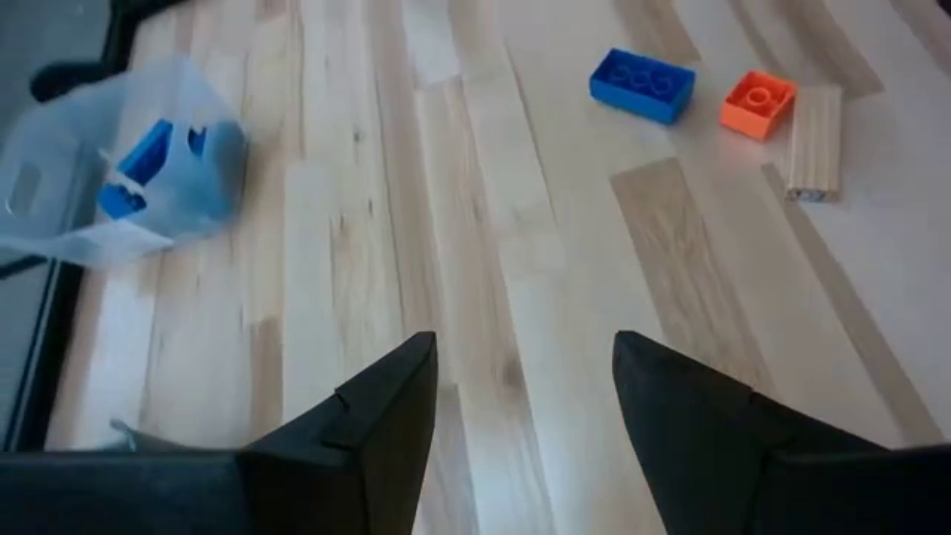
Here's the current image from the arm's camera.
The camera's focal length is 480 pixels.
Which way should the end effector shift to line up with the studded blue plastic block at (639, 83), left or right?
[1] left
[2] right
2
how far is the hand from the pale natural-wood rectangular block at (813, 183) at the finger tips
[1] 260 mm
[2] 77 mm
[3] 42 mm
[4] 141 mm
1
how far till the fingertips are even with the studded blue plastic block at (639, 83)
[1] 147 mm
[2] 269 mm
2
Q: Based on the wrist camera image, which vertical direction must the end effector shift to point directly at the studded blue plastic block at (639, 83)?
[1] up
[2] down
1
